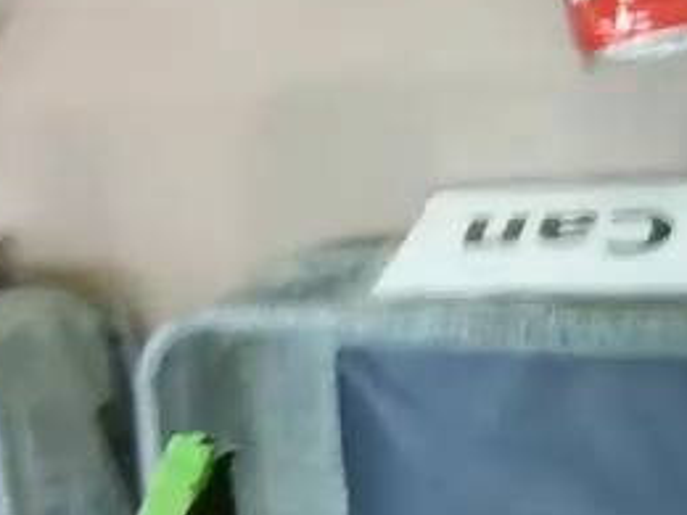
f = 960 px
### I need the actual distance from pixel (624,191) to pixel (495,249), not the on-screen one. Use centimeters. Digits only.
5.6

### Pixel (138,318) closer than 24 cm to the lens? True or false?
False.

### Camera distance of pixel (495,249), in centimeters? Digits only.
30.2

